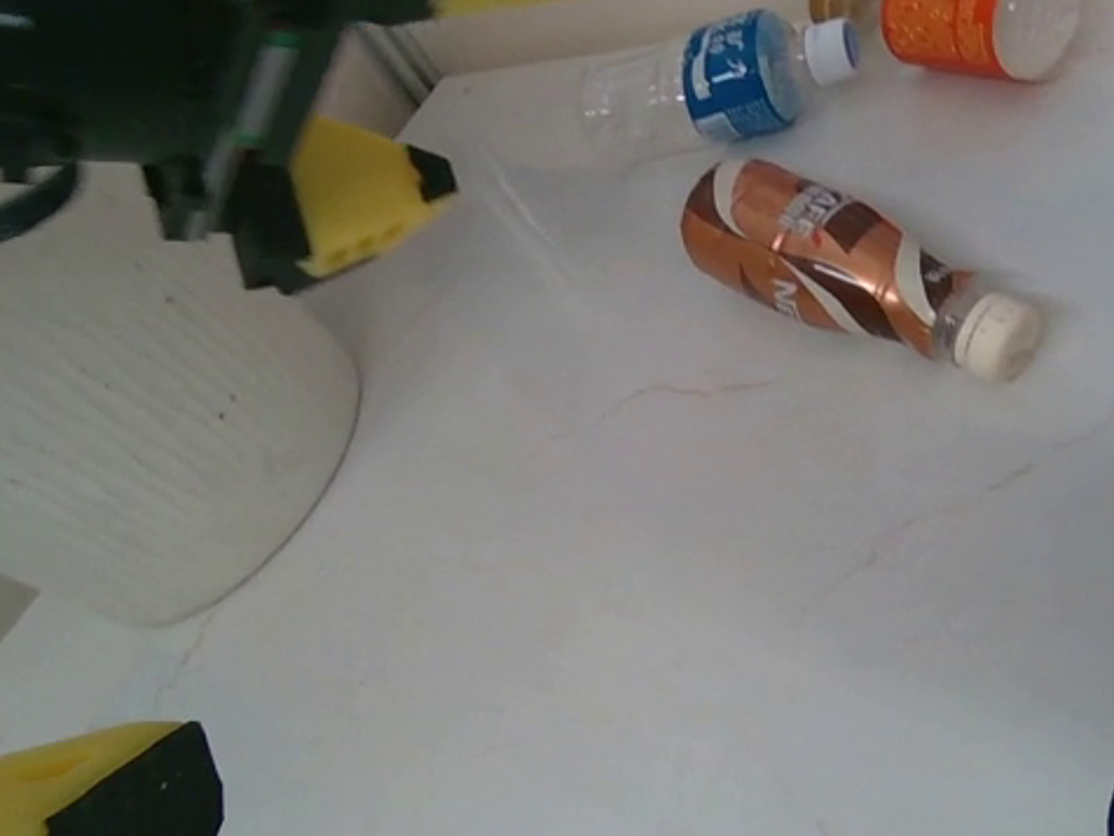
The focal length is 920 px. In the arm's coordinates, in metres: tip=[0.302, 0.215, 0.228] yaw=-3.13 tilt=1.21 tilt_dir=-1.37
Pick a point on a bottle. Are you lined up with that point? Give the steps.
Bottle: at (773, 233)
Spot straight below the gripper: below the picture
Gap right in the picture ≈ -0.025 m
Gap up in the picture ≈ 0.285 m
Picture right, in the arm's axes = (cos(yaw), sin(yaw)) = (cos(-3.13), sin(-3.13)) = (-1.000, -0.012)
Picture up, in the arm's axes = (-sin(yaw), cos(yaw)) = (0.012, -1.000)
Move = gap right × picture right + gap up × picture up = -0.025 × (-1.000, -0.012) + 0.285 × (0.012, -1.000) = (0.028, -0.285) m
Goal = tip + move = (0.302, 0.215) + (0.028, -0.285) = (0.330, -0.070) m
Length of the move = √(0.028² + (-0.285)²) = 0.286 m
Lined up (within 0.02 m)? 0.286 ≥ 0.02, so no
